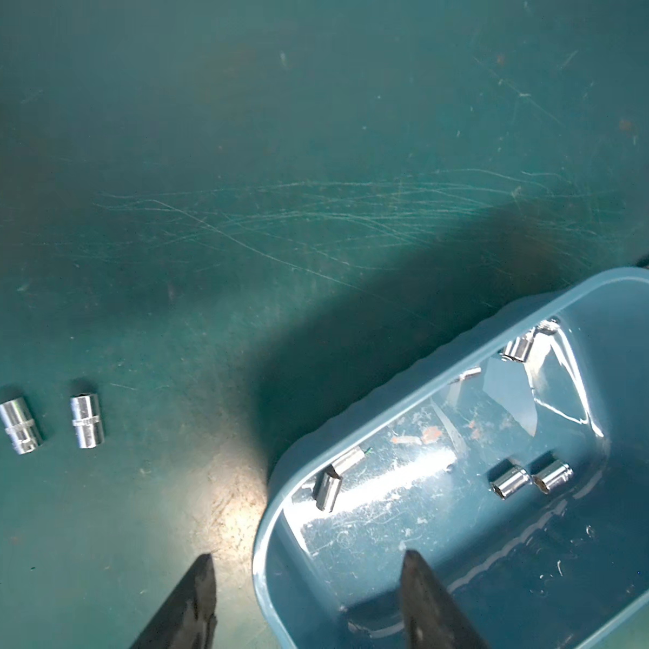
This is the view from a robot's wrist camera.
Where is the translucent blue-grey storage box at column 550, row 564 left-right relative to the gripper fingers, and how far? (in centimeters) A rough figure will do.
15 right

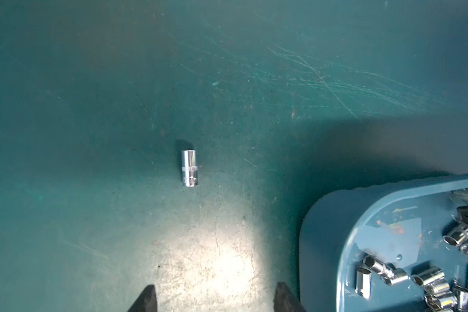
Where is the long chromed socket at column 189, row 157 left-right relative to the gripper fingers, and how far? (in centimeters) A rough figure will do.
2 left

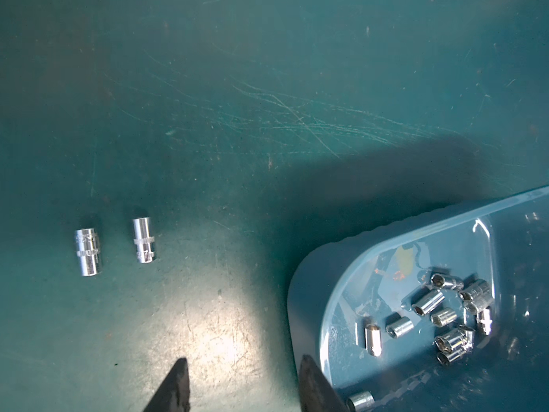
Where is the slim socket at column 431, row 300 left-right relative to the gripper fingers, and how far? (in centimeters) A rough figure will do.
16 right

